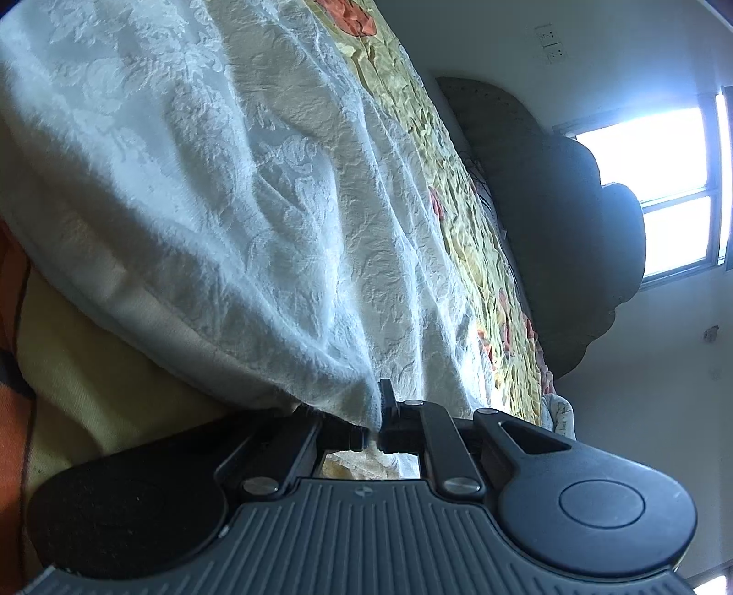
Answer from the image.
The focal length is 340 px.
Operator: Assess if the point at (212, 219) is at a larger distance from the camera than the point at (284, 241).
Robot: nope
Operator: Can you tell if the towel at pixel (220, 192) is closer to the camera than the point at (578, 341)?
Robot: yep
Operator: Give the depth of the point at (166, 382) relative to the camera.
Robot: about 78 mm
